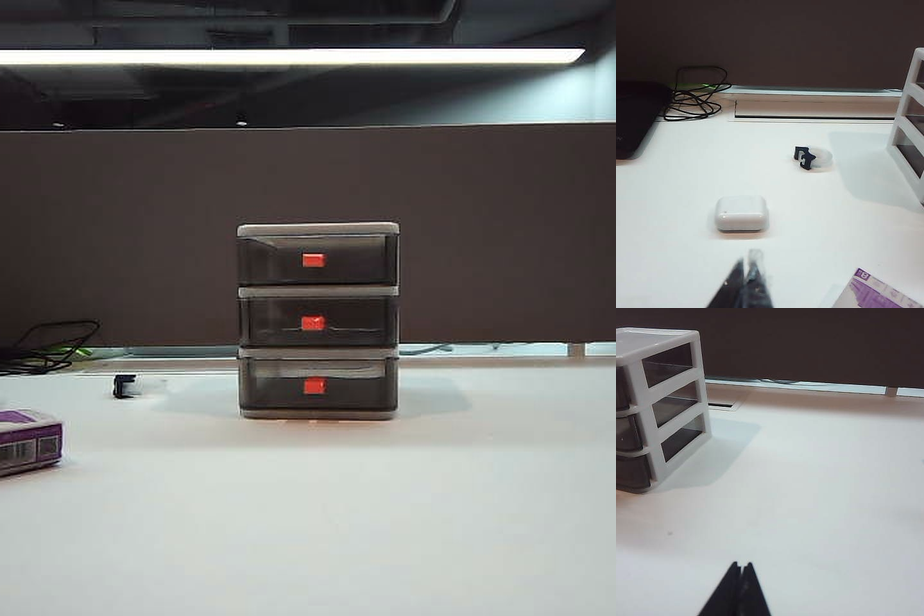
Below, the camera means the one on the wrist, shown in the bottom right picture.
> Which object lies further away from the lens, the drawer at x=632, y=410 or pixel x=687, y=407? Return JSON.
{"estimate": "pixel x=687, y=407"}
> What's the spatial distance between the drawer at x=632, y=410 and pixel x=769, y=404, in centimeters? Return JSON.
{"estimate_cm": 34.3}
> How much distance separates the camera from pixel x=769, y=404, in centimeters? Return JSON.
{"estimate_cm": 61.1}
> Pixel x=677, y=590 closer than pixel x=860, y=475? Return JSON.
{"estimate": true}
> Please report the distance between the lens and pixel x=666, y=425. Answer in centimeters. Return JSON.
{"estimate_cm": 36.6}
